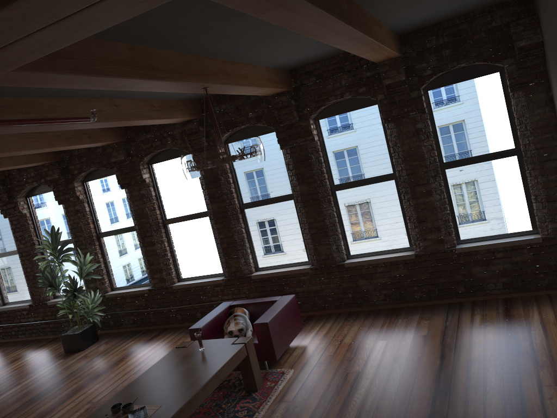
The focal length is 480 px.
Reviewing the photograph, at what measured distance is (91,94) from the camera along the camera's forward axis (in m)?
4.92

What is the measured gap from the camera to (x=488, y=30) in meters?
5.44

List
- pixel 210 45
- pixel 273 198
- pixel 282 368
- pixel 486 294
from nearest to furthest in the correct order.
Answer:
1. pixel 210 45
2. pixel 282 368
3. pixel 486 294
4. pixel 273 198

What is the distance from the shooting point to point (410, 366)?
15.6ft

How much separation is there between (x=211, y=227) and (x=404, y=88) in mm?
3602

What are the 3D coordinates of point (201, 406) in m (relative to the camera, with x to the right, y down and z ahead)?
(-0.79, 2.26, 4.96)

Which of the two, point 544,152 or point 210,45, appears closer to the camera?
point 210,45

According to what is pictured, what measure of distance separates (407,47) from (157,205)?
4.53m

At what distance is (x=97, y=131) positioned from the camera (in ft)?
23.4

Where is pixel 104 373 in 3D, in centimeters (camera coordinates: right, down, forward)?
(-239, 256, 662)

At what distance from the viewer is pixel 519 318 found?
523cm

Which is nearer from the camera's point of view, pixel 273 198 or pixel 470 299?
pixel 470 299

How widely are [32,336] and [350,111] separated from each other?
24.7ft

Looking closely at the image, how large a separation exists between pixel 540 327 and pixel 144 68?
14.9ft

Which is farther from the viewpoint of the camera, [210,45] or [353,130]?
[353,130]

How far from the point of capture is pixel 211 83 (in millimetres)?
4504

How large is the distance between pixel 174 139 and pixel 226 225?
1.53 metres

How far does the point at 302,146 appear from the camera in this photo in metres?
6.56

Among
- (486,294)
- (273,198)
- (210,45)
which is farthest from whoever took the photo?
(273,198)

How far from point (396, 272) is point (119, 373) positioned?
12.9ft

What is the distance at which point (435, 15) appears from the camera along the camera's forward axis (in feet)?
17.0

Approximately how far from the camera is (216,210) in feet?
23.8

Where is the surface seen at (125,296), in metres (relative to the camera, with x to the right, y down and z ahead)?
(-2.61, 1.88, 8.24)
